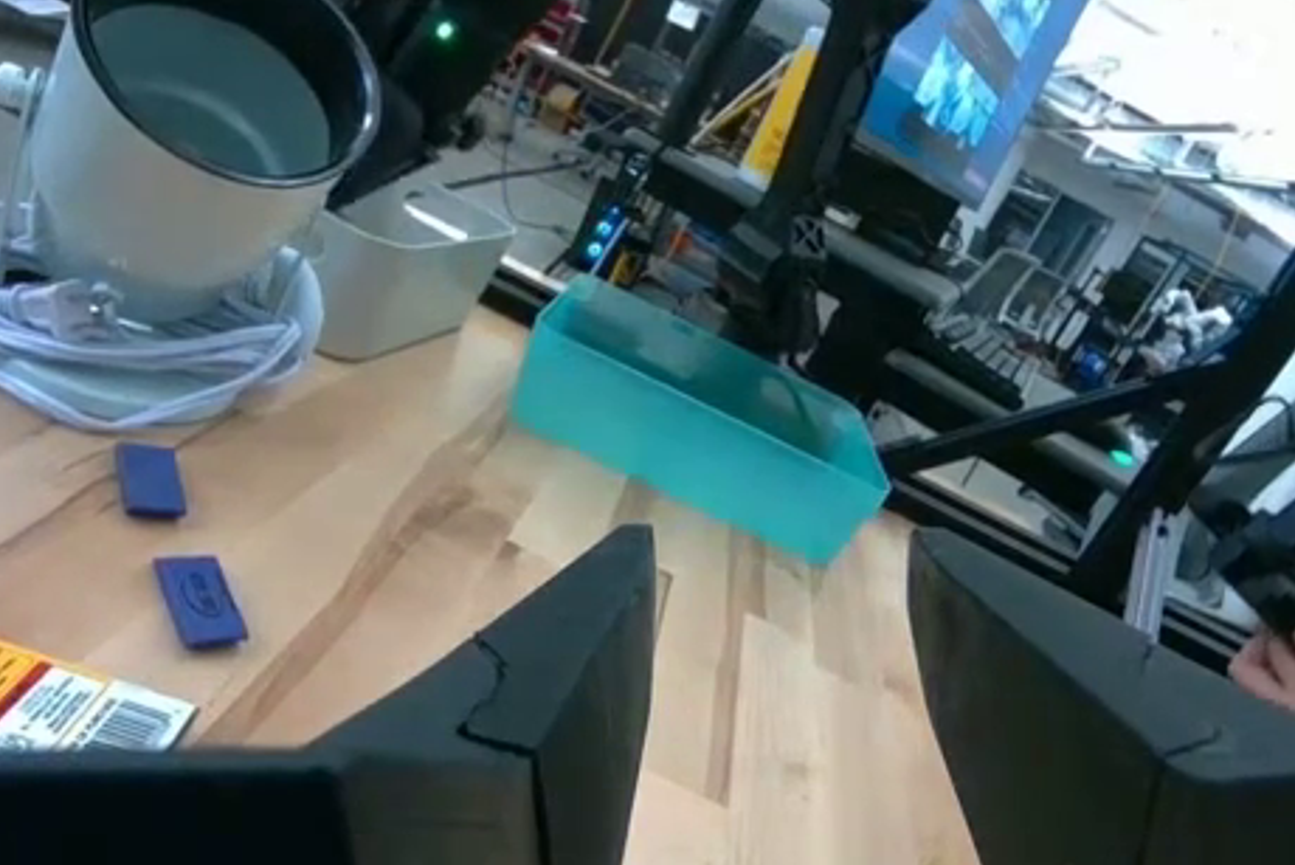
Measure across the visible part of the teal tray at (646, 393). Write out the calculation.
True span ≈ 24.0 cm
Edge pixels: (531, 338), (879, 504)
Span in the image = √((879 − 531)² + (504 − 338)²) = 386 px
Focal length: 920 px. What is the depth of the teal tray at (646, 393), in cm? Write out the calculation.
Depth = focal length × true span / span in the image = 920 × 24.0 / 386 = 57.2 cm
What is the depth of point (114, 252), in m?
0.383
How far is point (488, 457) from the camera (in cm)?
50.9
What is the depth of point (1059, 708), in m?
0.070
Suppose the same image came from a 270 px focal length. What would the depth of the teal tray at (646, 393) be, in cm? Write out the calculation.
Depth = focal length × true span / span in the image = 270 × 24.0 / 386 = 16.8 cm
